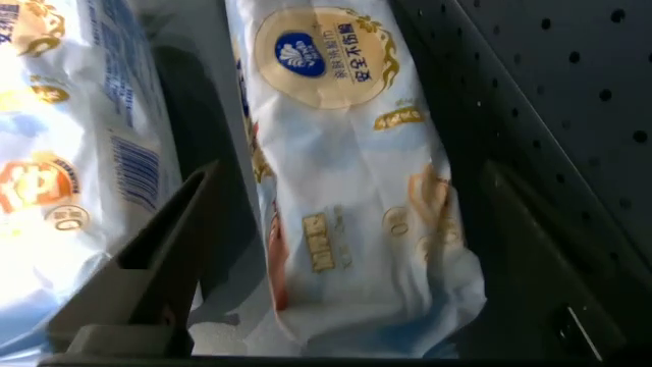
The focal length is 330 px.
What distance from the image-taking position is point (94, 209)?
0.360 feet

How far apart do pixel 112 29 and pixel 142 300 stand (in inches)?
5.63

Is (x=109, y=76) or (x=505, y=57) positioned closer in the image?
(x=109, y=76)

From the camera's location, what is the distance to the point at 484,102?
264mm

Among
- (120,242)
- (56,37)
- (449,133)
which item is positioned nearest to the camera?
(120,242)

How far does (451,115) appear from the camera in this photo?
281mm

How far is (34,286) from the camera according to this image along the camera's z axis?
97 millimetres

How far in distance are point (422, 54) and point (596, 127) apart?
0.160 m

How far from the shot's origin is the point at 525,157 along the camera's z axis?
238 mm

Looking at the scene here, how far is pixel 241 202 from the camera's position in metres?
0.219

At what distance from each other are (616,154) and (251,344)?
0.226 m

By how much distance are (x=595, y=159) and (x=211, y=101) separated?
0.254m

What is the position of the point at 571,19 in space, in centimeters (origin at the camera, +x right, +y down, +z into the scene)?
(14.5, -9.6, 19.4)

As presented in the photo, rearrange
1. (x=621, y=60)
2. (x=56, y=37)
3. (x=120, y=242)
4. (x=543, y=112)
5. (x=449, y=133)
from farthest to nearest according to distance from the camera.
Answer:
1. (x=449, y=133)
2. (x=543, y=112)
3. (x=621, y=60)
4. (x=56, y=37)
5. (x=120, y=242)

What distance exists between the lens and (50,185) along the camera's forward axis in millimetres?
108

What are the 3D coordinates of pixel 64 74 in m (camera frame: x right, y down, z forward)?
(-0.096, -0.042, 0.128)

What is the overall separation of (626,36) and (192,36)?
0.291 metres

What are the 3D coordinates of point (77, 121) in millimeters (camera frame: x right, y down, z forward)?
(-85, -23, 120)

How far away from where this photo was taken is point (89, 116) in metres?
0.124

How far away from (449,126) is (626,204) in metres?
0.126

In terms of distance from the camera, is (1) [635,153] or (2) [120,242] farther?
(1) [635,153]

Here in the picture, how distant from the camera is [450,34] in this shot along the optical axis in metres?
0.283

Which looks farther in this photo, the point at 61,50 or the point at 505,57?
the point at 505,57
